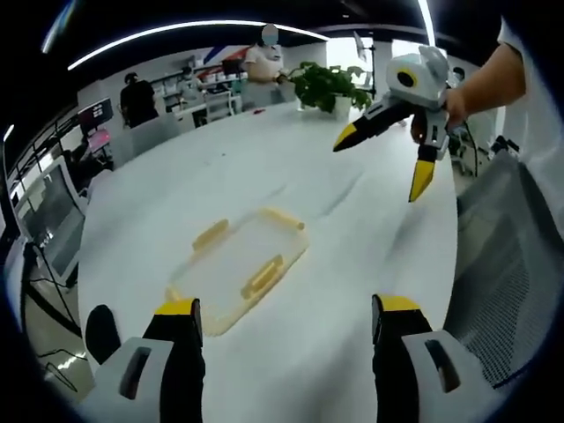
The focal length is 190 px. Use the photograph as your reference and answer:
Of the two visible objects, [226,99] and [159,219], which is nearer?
[159,219]

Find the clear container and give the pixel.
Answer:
[240, 269]

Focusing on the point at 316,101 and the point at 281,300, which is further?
the point at 316,101

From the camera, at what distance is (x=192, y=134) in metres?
0.815

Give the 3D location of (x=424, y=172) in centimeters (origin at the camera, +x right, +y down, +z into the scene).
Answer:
(15.1, -4.4, 16.2)

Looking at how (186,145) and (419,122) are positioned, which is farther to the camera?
(186,145)

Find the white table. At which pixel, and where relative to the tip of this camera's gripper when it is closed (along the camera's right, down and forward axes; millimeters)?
(352,264), offset (84, 14, 90)

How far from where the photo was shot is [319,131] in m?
0.615

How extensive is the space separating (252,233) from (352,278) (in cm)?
15.1

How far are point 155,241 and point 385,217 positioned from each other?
387mm

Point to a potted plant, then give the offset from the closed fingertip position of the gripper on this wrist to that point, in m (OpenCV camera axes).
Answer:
(326, 86), offset (0.170, -0.579, 0.525)

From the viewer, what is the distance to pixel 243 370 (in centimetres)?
12.7

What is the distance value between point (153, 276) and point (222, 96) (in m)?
3.214

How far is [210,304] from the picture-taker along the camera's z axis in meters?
0.183

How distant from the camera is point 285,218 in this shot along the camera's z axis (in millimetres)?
270

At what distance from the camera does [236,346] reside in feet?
0.481

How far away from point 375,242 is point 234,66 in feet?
14.205

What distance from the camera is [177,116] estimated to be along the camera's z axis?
2.232 metres

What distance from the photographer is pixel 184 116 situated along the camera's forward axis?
229.4 cm

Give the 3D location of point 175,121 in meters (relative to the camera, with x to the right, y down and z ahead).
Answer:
(-0.659, -0.540, 0.872)
